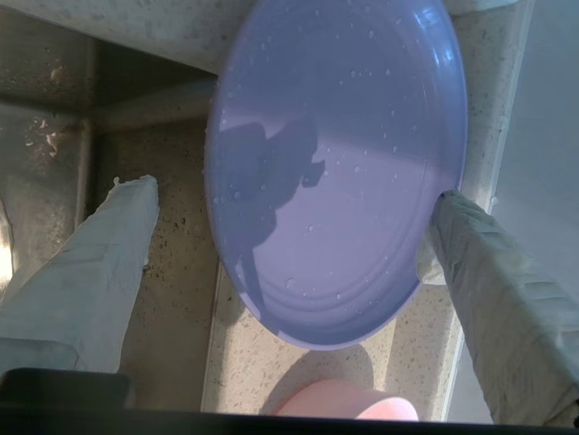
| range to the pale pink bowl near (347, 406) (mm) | 220 |
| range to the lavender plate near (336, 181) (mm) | 219 |
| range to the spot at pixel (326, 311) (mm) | 224 |
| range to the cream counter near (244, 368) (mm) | 211 |
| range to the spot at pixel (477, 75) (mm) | 273 |
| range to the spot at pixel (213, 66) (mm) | 170 |
